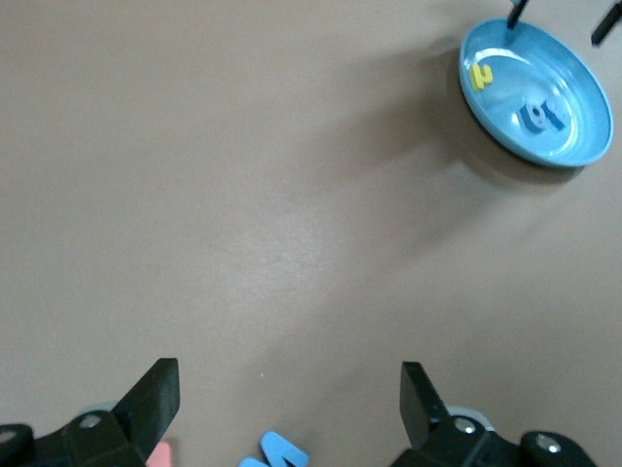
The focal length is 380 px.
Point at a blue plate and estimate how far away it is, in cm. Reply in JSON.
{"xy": [574, 88], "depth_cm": 43.5}
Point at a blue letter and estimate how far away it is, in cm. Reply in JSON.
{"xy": [283, 451], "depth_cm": 23.2}
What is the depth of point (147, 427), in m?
0.123
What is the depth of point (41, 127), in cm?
26.7
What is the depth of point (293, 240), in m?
0.292
